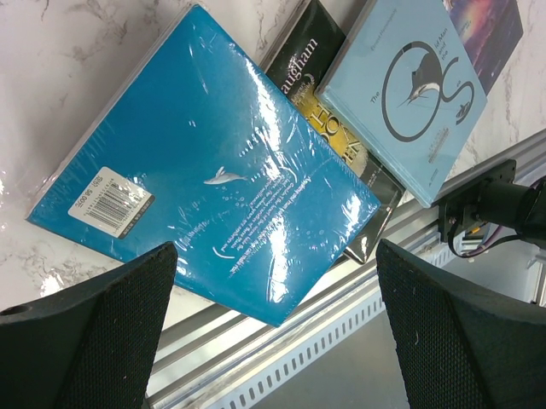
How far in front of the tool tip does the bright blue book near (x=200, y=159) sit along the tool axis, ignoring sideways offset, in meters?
0.074
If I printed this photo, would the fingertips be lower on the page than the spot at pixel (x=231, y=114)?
Yes
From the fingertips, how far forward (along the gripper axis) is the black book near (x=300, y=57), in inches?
6.7
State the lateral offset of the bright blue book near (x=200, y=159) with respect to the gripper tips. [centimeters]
left: 4.7
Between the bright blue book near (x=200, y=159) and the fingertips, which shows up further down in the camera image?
The fingertips
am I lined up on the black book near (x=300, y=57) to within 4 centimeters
Yes
